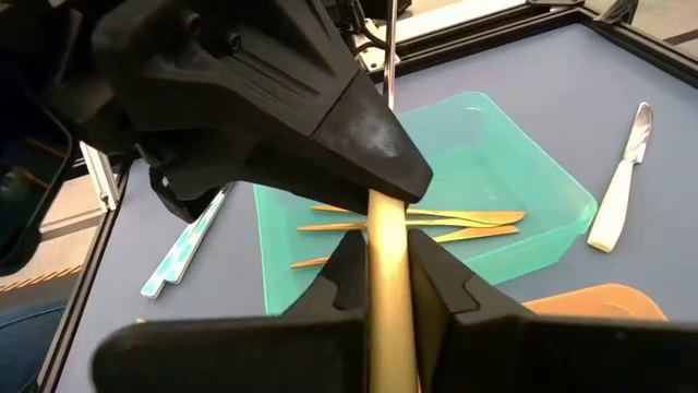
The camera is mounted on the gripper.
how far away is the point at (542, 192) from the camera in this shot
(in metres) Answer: Roughly 0.31 metres.
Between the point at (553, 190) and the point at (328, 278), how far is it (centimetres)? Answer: Roughly 28 centimetres.
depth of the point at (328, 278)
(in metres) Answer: Roughly 0.08 metres.
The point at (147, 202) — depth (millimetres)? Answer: Roughly 474 millimetres.
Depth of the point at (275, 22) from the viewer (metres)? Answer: Roughly 0.09 metres.
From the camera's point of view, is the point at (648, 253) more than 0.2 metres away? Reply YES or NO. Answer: YES.
